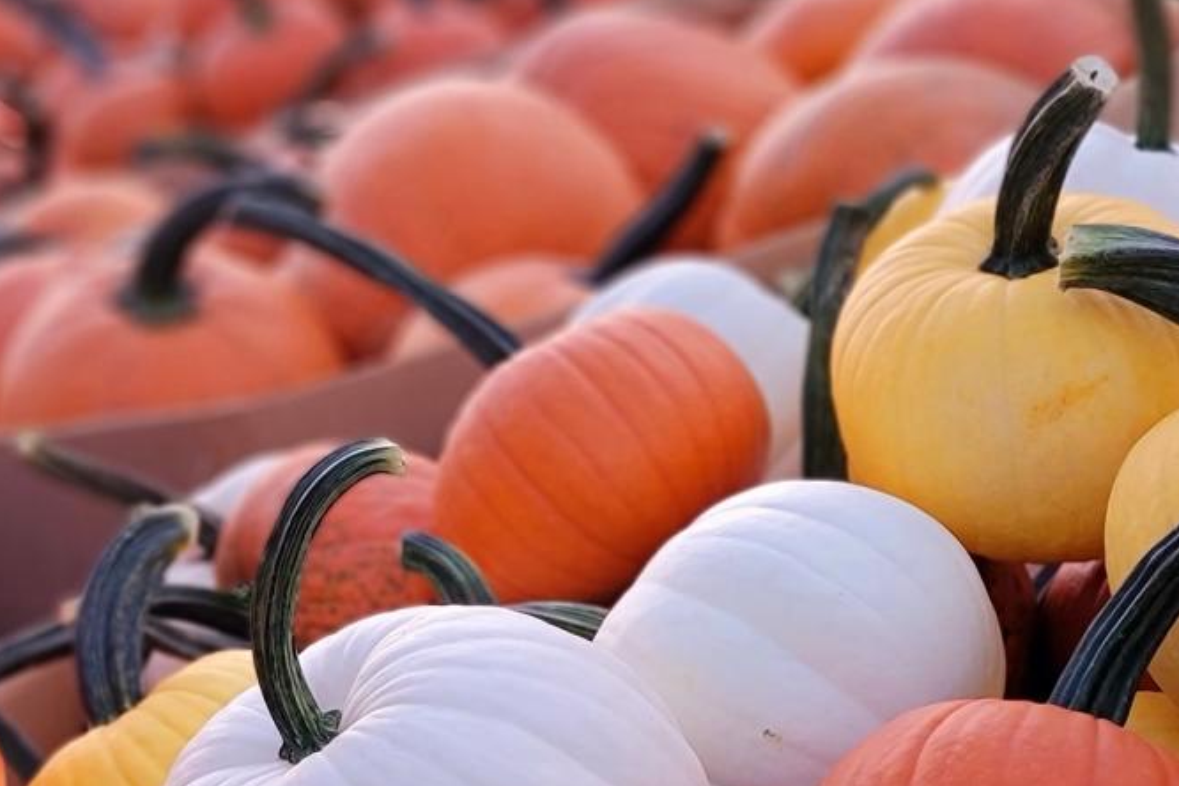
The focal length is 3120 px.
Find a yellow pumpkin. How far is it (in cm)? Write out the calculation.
Position in the image: (1006, 358)
Edges: (978, 553), (1084, 61)
Size in pixels = sqrt((1084 - 978)^2 + (553 - 61)^2) = 503 px
Actual size: about 10.6 cm
Depth = focal length * actual size / size in pixels = 3120 * 10.6 / 503 = 65.7 cm
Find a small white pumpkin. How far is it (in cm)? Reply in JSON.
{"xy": [399, 781], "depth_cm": 60.1}
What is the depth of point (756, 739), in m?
0.66
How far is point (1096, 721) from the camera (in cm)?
60.1
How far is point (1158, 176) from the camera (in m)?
0.73
